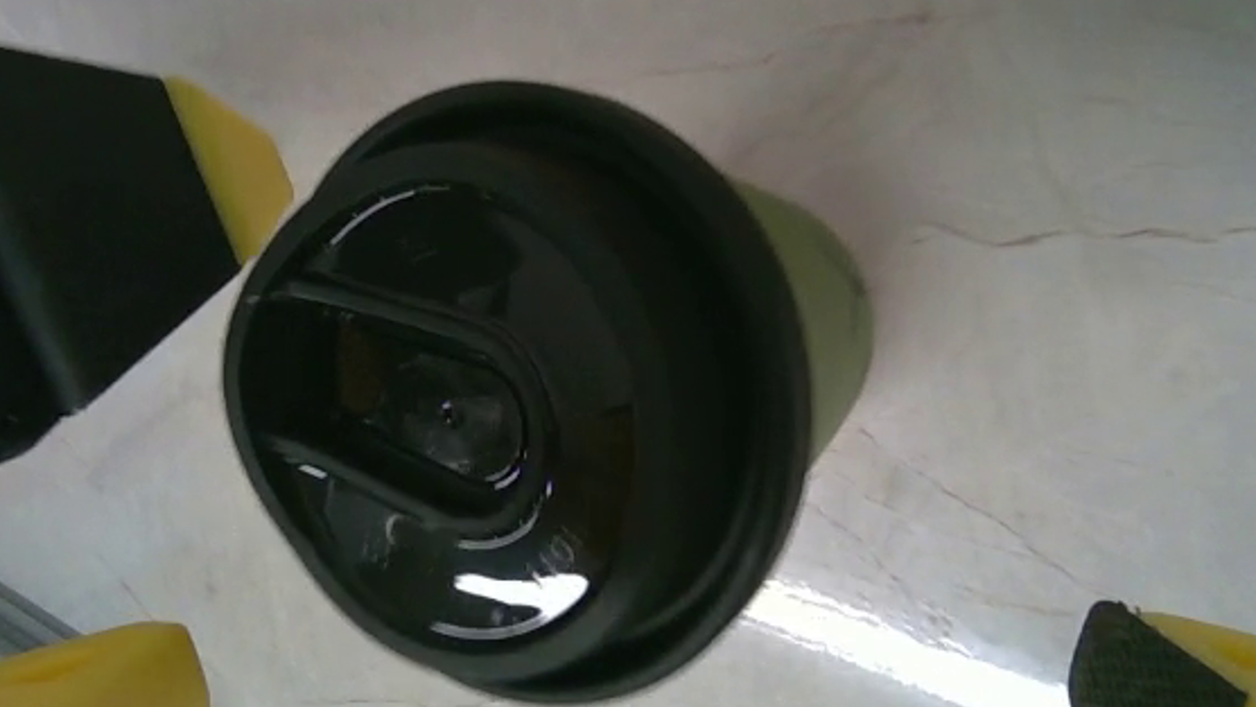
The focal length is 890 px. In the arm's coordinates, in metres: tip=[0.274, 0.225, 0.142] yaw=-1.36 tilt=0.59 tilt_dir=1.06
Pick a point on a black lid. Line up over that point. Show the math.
Black lid: at (509, 455)
Going straight down, the gripper lands at: (723, 591)
Offset right in the image ≈ -0.026 m
Offset up in the image ≈ 0.018 m
Image right, in the arm's axes = (cos(yaw), sin(yaw)) = (cos(-1.36), sin(-1.36)) = (0.209, -0.978)
Image up, in the arm's axes = (-sin(yaw), cos(yaw)) = (0.978, 0.209)
Move = offset right × image right + offset up × image up = -0.026 × (0.209, -0.978) + 0.018 × (0.978, 0.209) = (0.012, 0.029) m
New position = tip + move = (0.274, 0.225) + (0.012, 0.029) = (0.286, 0.254) m
Length of the move = √(0.012² + 0.029²) = 0.031 m
Lined up before the move (within 0.02 m)? 0.031 ≥ 0.02, so no
